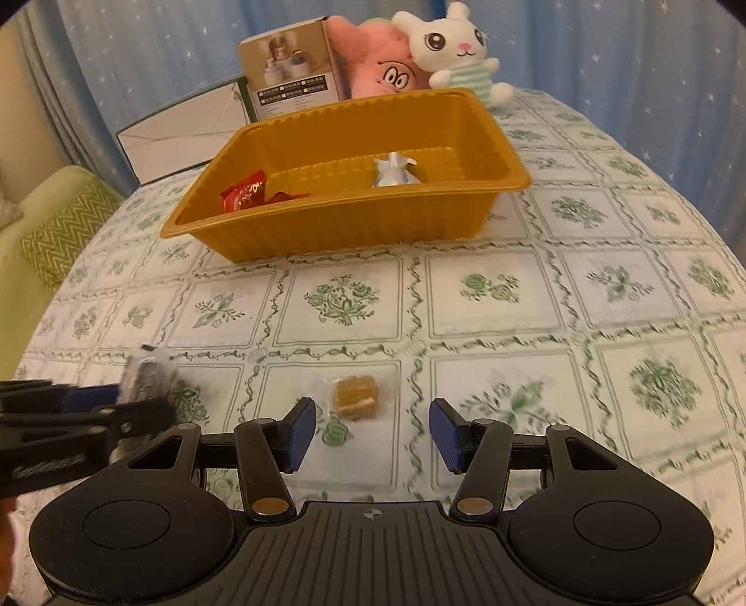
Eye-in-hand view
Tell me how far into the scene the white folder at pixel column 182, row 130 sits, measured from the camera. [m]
0.447 m
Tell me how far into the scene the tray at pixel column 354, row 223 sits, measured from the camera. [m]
0.235 m
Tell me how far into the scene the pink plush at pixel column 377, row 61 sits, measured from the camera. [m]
0.400 m
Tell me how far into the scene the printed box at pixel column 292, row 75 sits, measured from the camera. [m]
0.407 m
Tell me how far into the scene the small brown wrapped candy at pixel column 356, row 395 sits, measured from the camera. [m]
0.175 m
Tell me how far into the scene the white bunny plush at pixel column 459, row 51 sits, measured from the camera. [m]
0.351 m
